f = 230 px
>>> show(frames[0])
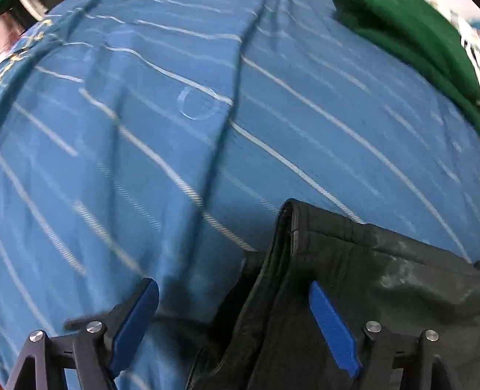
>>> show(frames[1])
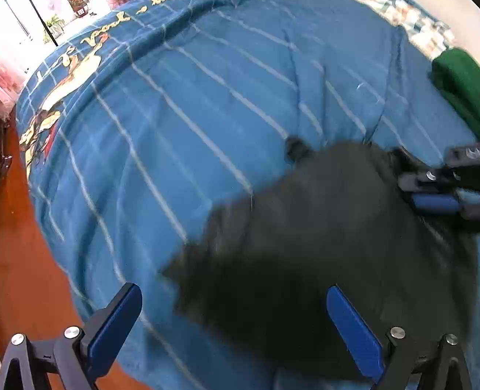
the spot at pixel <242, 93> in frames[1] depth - 24.3 centimeters
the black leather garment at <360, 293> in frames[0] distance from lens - 12.1 centimeters
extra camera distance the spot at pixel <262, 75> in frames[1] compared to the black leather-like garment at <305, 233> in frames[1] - 5.8 centimeters
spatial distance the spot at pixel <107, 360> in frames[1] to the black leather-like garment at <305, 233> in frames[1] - 17.8 centimeters
